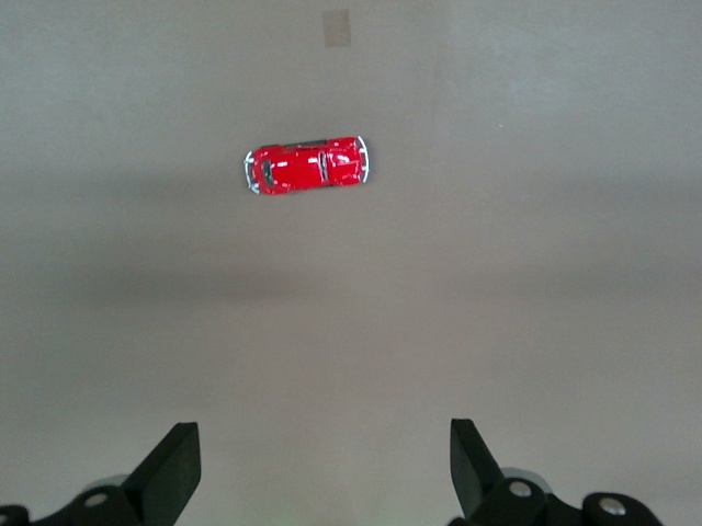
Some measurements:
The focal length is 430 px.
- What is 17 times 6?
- 17 times 6 is 102.
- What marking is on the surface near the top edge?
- A faint tan rectangular patch
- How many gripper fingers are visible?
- Two gripper fingers
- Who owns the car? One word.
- Unknown
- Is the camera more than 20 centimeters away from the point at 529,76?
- yep
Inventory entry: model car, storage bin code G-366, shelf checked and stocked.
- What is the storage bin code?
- The storage bin code is G-366.
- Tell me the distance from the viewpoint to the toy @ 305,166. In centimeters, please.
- around 39 centimeters
